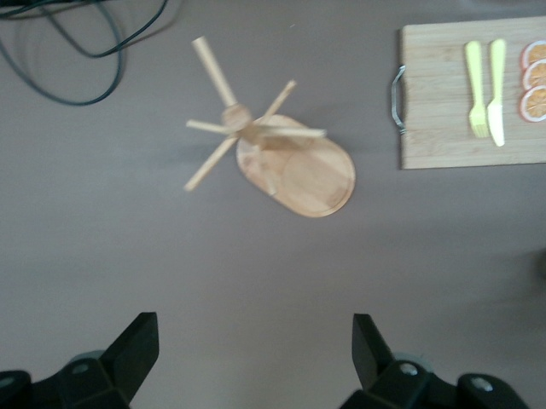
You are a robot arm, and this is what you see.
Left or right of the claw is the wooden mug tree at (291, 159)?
For alignment with the wooden mug tree at (291, 159), the direction of travel is right.
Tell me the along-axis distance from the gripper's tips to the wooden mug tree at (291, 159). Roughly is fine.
Only counting the approach direction, the wooden mug tree at (291, 159) is forward of the fingertip plane by 43 centimetres.
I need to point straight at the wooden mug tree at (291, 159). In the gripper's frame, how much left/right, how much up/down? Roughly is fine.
In the gripper's own frame, pointing the fingers straight at the wooden mug tree at (291, 159) calls for a shift of 4 centimetres right and 11 centimetres up.
